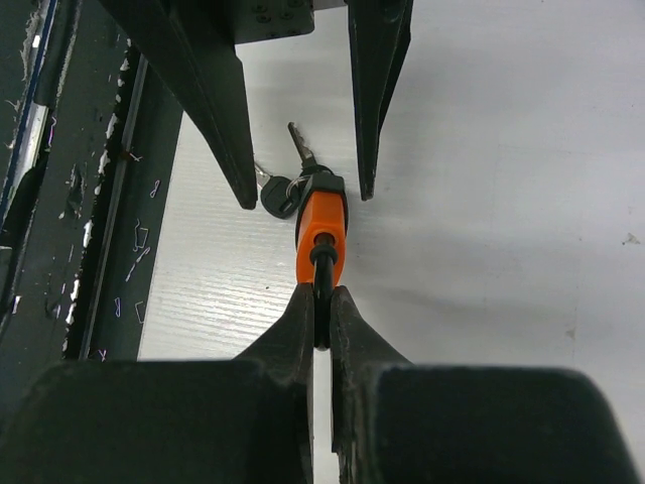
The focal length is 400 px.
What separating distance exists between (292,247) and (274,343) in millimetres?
141

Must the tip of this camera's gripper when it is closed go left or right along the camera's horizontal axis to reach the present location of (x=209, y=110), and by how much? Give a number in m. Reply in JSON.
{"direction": "left", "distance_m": 0.043}

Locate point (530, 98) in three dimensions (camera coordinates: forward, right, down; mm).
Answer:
(227, 119, -86)

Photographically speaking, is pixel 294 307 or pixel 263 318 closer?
pixel 294 307

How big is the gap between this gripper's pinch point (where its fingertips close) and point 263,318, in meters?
0.09

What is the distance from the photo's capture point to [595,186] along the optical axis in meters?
0.22

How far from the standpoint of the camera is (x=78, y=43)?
26.1 centimetres

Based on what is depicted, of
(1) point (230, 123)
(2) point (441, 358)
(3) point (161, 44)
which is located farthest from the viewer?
(2) point (441, 358)

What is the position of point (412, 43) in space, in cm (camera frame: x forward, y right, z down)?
(23.8, 5.3, -12.3)

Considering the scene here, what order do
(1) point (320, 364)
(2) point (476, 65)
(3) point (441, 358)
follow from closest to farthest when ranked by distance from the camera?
(1) point (320, 364) → (3) point (441, 358) → (2) point (476, 65)

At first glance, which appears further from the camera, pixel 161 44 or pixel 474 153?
pixel 474 153

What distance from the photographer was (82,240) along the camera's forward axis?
0.24 metres

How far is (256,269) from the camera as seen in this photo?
229mm

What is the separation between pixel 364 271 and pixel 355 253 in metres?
0.01

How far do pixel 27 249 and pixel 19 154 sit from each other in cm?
6.3

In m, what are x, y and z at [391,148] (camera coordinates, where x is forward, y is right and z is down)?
(0.231, 0.038, -0.057)

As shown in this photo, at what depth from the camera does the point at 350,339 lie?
0.09 metres

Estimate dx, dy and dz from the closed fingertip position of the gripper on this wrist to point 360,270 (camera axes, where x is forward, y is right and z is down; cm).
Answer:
(7.3, 2.0, -0.5)

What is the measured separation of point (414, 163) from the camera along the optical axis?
228mm

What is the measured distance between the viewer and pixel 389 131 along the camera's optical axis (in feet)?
0.76

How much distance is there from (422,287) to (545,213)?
80mm

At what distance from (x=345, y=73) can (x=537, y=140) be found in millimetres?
119

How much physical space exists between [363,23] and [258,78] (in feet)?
0.46

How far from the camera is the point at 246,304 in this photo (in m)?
0.23

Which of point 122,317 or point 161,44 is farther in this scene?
point 122,317

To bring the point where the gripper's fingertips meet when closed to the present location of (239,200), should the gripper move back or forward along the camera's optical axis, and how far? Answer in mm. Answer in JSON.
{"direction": "forward", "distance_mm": 29}

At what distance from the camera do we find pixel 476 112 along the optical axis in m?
0.23
